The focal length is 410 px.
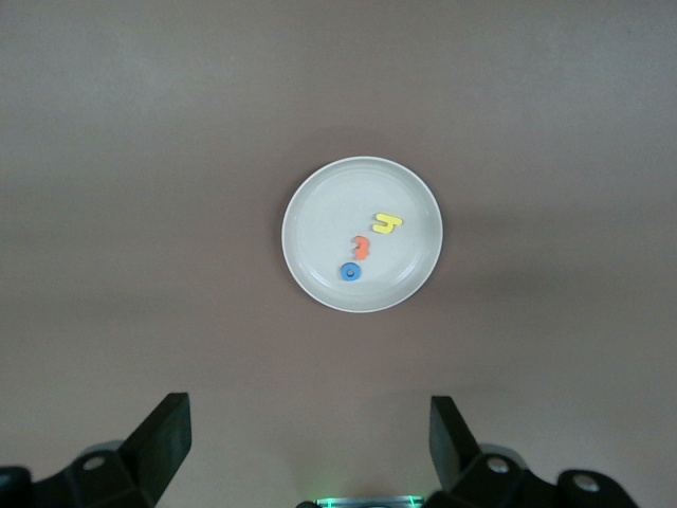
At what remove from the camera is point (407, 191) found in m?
0.505

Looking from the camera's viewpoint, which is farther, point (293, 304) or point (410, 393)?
point (410, 393)

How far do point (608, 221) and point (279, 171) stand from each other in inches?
17.03

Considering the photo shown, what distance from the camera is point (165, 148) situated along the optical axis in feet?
1.601

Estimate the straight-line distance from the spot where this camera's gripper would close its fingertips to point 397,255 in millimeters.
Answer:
384

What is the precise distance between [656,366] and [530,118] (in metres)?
0.421

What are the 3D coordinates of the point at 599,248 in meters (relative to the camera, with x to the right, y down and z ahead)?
(0.346, -0.010, 0.544)

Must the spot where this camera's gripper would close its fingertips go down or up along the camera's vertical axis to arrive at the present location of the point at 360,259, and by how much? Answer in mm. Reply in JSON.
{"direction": "up", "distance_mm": 54}

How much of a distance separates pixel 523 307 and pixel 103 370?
593 mm

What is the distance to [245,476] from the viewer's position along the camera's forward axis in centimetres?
63.2

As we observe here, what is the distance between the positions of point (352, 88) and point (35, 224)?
0.428 meters

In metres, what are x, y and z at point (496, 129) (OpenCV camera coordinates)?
(0.189, -0.153, 0.496)

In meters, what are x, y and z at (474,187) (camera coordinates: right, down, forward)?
(0.168, -0.086, 0.516)

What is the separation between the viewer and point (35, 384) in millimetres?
572

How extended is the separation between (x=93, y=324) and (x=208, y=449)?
25.0 cm

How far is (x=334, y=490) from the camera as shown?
645 mm

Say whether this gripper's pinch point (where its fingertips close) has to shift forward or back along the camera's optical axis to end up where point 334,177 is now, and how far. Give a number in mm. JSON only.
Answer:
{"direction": "forward", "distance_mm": 335}

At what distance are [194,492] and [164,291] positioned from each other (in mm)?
339

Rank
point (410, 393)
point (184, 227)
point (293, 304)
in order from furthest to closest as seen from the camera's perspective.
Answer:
point (410, 393), point (293, 304), point (184, 227)

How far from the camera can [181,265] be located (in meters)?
0.530

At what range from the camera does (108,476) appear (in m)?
0.101

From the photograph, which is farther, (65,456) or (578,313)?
(65,456)

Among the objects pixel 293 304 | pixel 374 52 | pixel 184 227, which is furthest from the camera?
pixel 293 304

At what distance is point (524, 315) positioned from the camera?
0.569 metres

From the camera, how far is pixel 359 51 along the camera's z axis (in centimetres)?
46.5

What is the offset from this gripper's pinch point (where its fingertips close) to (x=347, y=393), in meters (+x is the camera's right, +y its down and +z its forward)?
(0.020, 0.140, 0.431)

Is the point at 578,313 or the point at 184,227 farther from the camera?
the point at 578,313
